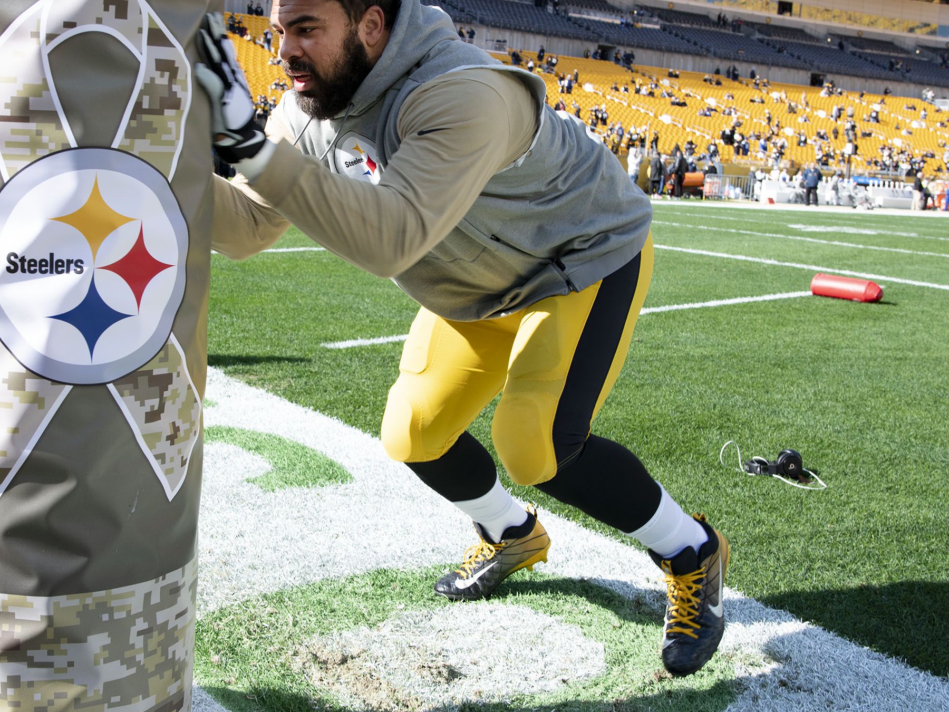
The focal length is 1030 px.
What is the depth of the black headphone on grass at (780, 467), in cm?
431.6
